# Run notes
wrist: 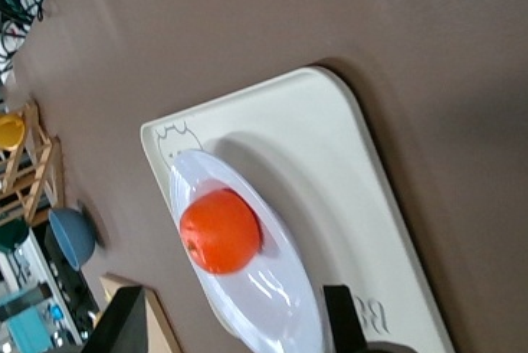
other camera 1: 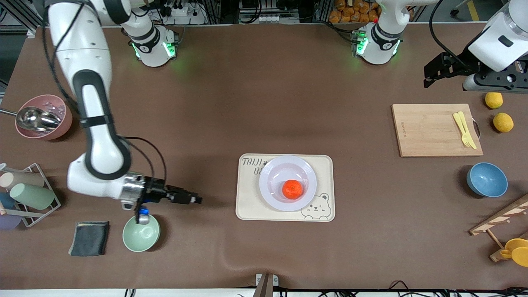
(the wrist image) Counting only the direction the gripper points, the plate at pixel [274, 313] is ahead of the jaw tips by 37.2 centimeters.
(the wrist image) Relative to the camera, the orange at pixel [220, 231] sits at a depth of 47.9 centimeters.
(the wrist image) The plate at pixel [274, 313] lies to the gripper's right.
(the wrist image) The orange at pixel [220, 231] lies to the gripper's left.
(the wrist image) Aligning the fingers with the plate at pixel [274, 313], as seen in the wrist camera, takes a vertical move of 19.2 centimeters down.
